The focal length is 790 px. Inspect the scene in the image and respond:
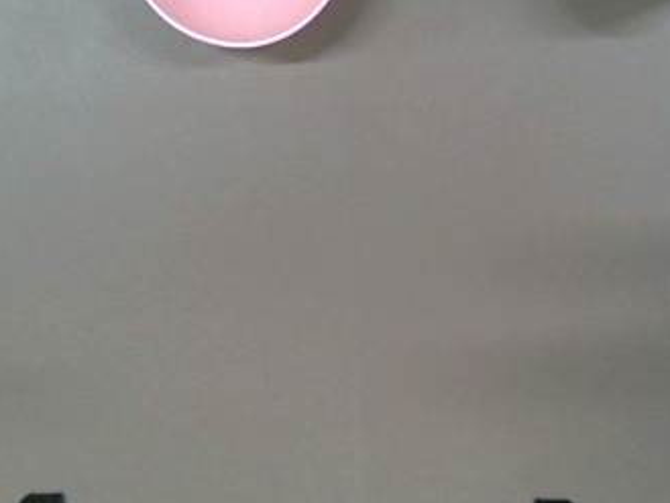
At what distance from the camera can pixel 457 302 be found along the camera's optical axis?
548mm

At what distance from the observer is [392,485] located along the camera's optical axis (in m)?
0.579

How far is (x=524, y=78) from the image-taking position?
0.514 metres

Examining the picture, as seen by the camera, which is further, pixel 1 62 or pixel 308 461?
pixel 308 461

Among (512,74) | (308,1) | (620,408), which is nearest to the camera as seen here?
(308,1)

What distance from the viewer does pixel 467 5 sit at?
507 millimetres

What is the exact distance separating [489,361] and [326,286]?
0.127 meters

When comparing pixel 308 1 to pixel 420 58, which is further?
pixel 420 58

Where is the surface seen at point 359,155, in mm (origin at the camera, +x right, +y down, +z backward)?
(17, -65, -531)

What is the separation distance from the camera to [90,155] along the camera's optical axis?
541mm

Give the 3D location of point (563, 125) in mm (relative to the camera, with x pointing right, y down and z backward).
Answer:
(152, -84, -519)

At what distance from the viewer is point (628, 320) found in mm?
543

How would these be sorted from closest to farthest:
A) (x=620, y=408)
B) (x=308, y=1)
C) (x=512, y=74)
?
(x=308, y=1), (x=512, y=74), (x=620, y=408)

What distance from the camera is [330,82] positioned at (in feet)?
1.713

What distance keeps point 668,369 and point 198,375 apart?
1.093ft

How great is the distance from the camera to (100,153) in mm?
541

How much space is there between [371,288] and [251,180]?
111 mm

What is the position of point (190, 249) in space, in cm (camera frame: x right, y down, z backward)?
(-10.0, -0.2, -55.0)

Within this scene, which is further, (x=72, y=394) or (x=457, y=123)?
(x=72, y=394)

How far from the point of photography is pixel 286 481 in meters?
0.583

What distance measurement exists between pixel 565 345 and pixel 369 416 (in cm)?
14.7

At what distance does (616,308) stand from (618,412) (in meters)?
0.077

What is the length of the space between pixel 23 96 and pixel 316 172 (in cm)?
20.5
